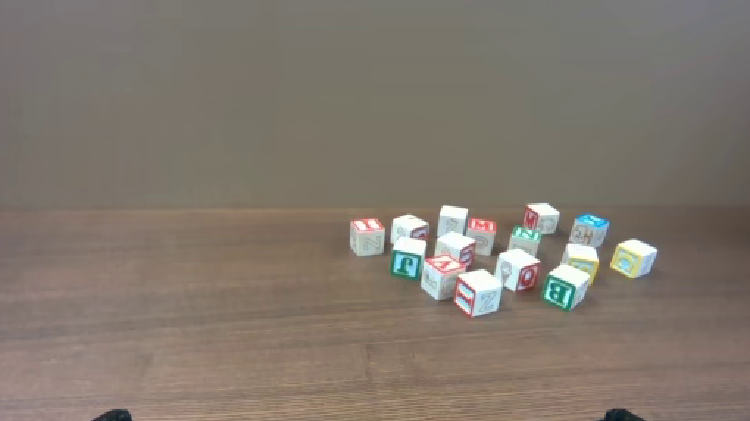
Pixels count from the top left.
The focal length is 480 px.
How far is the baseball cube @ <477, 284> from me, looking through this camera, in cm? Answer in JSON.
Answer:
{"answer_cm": 42.4}
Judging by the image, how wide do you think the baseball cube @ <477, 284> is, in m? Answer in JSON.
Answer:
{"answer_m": 0.039}
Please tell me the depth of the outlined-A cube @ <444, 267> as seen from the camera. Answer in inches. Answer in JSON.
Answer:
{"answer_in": 17.7}
